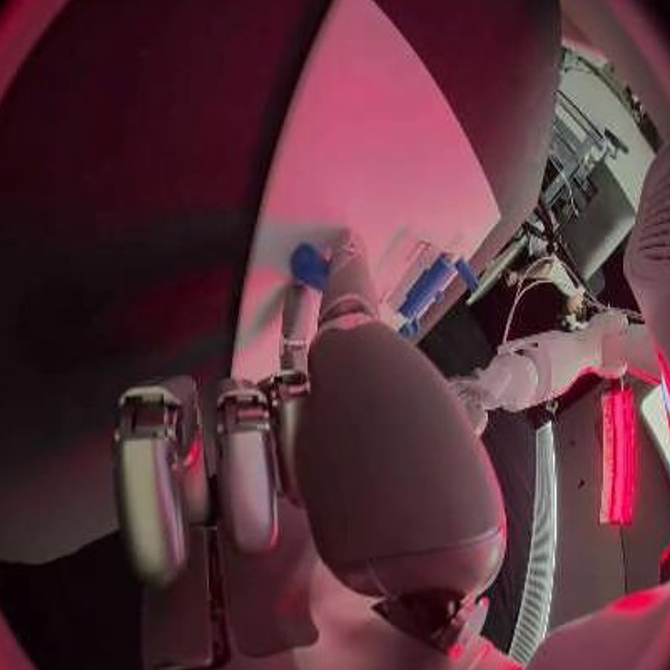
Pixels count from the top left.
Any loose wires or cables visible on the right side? Yes, there are thin wires on the right side.
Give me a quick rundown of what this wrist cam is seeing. A robot hand with jointed metallic fingers fills the foreground, reaching over a pale panel that has a few blue parts on it. There's a strong pink-red tint over the view. Off to the right there's another robotic arm or hand, with loose wiring and equipment behind it.
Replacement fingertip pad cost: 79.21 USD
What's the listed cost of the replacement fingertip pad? The replacement fingertip pad is listed at 79.21 USD.
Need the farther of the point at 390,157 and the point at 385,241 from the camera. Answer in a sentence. When the point at 390,157 and the point at 385,241 are compared by camera distance, the farther is the point at 385,241.
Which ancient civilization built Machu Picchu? The Inca built Machu Picchu.
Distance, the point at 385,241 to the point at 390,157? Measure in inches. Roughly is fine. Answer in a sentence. Taking depth into account, the point at 385,241 and the point at 390,157 are 2 inches apart.
